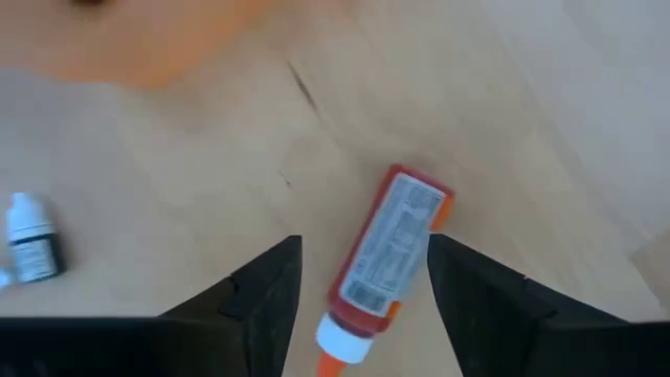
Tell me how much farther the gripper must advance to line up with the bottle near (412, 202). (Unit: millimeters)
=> 40 millimeters
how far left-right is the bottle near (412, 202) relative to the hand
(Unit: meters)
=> right 0.022 meters
